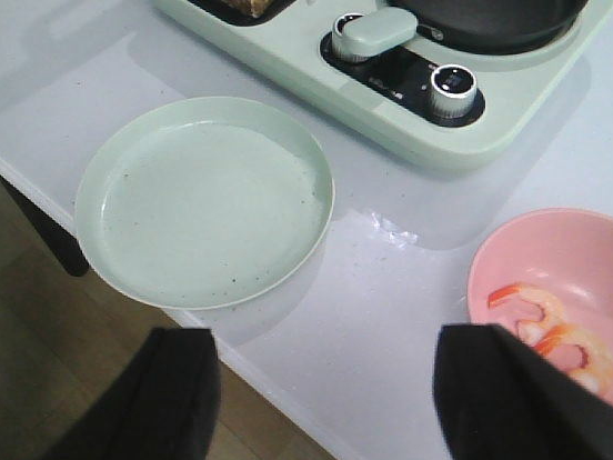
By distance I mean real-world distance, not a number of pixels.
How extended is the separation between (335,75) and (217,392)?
1.071ft

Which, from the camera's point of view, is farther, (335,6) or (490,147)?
(335,6)

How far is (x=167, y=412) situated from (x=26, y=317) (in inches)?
51.99

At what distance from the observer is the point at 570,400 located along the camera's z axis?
81 mm

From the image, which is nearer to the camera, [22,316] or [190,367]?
[190,367]

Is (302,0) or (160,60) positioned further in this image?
(160,60)

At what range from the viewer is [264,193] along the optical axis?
1.359 ft

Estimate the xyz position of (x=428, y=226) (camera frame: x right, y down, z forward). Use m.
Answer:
(0.090, -0.003, 0.403)

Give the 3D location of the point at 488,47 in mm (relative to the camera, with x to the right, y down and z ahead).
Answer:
(135, -136, 404)

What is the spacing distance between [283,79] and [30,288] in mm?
1082

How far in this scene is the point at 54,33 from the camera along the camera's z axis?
51.8cm

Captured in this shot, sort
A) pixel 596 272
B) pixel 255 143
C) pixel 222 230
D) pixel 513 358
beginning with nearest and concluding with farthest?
1. pixel 513 358
2. pixel 596 272
3. pixel 222 230
4. pixel 255 143

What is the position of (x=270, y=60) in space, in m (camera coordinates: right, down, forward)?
(-0.028, -0.132, 0.424)

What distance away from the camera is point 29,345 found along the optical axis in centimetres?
121.4

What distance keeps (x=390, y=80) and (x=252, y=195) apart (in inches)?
5.20

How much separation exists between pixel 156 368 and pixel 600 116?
465 millimetres

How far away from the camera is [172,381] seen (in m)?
0.09

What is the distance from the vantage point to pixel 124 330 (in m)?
1.22

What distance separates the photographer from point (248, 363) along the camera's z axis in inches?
13.99

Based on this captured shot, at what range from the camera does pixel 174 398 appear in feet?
0.29

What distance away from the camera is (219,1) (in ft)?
1.46

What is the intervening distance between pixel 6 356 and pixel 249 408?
546mm

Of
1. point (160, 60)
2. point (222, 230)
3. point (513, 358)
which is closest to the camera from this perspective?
point (513, 358)
